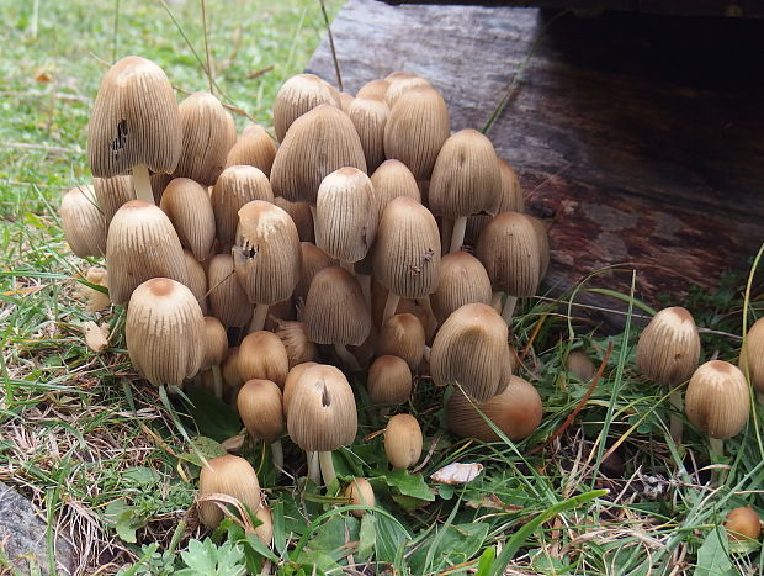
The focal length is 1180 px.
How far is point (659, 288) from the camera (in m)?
0.471
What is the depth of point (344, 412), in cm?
36.7
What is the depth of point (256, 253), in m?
0.388
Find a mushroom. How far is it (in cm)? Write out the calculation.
Position in the image: (134, 125)
Edges: (136, 56), (138, 199)
Apparent size = √((138 − 136)² + (199 − 56)²) = 143 px
Physical size ≈ 4.6 cm
Depth = focal length × physical size ÷ apparent size = 1180 × 4.6 ÷ 143 = 38.0 cm
